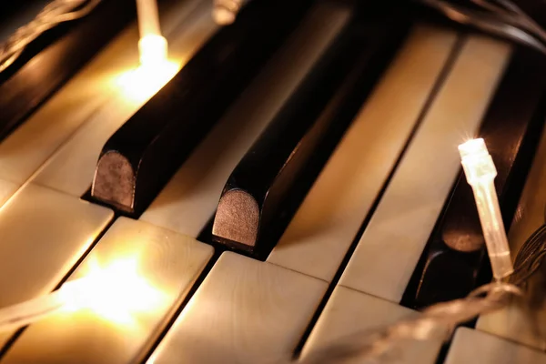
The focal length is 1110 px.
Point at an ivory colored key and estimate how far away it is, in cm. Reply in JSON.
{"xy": [425, 173], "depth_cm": 25.9}
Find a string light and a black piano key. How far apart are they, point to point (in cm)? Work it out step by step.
String light: at (486, 204), depth ≈ 23.6 cm
Black piano key: at (303, 135), depth ≈ 25.7 cm
Gap across the image ≈ 4.1 cm
Depth gap = 25.7 − 23.6 = 2.1 cm
Total distance = √(gap across the image² + depth gap²) = √(4.1² + 2.1²) = 4.6 cm
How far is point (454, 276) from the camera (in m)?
0.233
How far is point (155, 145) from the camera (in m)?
0.253
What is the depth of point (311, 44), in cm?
29.6
